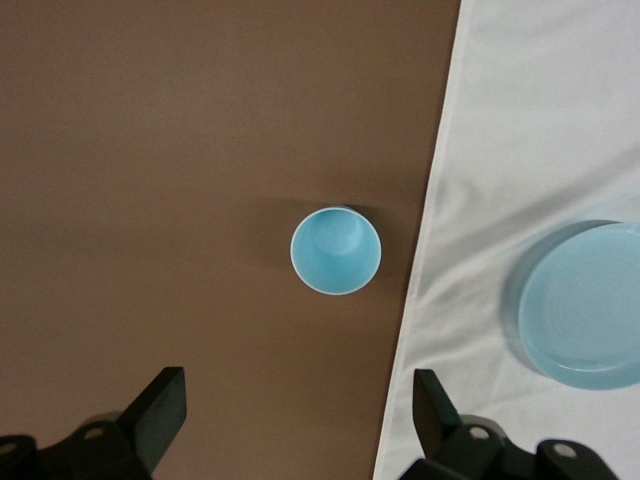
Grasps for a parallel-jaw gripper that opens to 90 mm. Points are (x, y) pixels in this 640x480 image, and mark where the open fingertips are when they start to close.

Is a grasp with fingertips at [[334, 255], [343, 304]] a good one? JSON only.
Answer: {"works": true}

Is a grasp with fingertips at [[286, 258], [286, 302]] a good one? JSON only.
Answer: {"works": false, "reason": "finger_hits_object"}

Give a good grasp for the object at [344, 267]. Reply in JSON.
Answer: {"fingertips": [[288, 266], [383, 269]]}

